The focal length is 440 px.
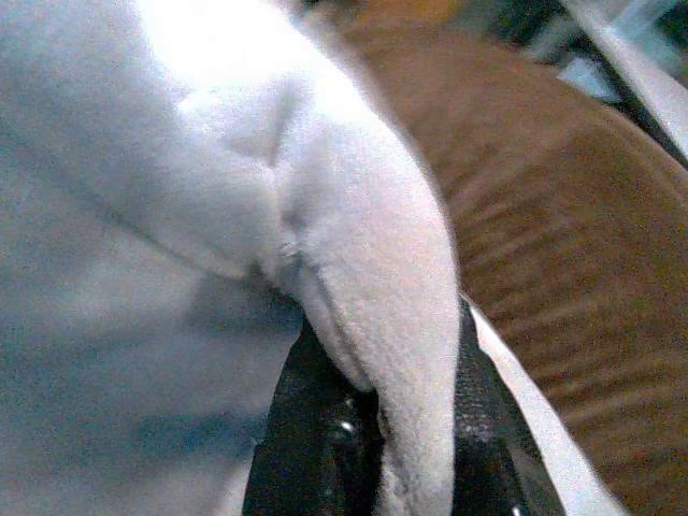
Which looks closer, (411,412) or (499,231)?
(411,412)

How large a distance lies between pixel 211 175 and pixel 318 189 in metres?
0.017

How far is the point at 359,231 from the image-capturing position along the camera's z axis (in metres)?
0.061

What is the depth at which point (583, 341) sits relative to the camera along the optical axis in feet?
1.461

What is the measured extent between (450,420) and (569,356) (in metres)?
0.452

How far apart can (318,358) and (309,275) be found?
12 millimetres

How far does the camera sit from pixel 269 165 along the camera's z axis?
69mm

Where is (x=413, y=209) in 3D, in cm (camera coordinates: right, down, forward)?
(1.0, -0.7, 6.4)

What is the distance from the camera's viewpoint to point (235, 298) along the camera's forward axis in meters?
0.088

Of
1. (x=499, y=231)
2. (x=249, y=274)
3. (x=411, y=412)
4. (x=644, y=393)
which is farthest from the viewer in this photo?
(x=499, y=231)

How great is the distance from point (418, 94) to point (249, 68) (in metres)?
0.531

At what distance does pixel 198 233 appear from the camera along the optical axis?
77 millimetres

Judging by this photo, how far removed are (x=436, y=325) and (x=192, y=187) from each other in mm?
43

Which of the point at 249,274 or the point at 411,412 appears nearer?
the point at 411,412

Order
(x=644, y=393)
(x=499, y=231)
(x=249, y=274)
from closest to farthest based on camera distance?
(x=249, y=274) < (x=644, y=393) < (x=499, y=231)

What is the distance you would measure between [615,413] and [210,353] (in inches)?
17.07

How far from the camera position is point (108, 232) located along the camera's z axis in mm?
81

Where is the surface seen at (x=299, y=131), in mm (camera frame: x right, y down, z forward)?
(-7, -19, 68)

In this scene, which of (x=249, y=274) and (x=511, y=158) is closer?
(x=249, y=274)

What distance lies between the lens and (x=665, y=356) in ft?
1.335

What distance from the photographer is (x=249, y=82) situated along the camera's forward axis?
6.9cm

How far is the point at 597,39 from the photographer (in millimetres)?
798

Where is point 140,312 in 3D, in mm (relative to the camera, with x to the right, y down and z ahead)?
(-40, 11, 86)
